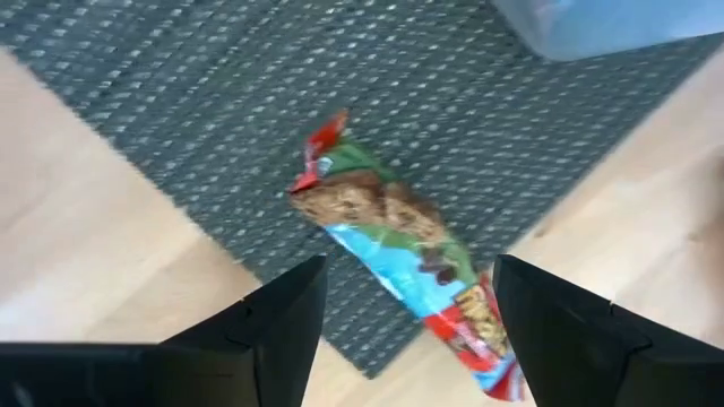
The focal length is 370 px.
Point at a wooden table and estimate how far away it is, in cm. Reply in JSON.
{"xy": [68, 260], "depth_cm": 14.0}
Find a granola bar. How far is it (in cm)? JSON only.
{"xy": [402, 254], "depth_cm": 13.5}
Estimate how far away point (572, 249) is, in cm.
16.7
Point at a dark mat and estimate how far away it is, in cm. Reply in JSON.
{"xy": [227, 103], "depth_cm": 13.9}
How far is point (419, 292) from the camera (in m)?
0.139
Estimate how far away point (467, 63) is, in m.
0.149
